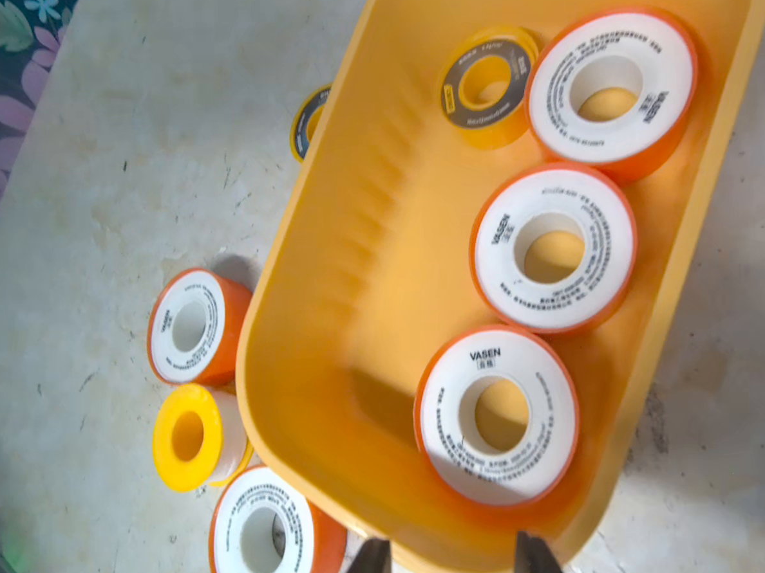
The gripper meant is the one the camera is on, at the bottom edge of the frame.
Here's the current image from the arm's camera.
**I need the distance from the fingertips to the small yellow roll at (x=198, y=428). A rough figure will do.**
9 inches.

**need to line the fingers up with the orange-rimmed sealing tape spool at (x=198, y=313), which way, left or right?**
Left.

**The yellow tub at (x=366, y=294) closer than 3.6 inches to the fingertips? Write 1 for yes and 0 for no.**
0

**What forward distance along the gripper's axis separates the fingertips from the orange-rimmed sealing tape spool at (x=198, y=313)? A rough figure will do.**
7 inches.

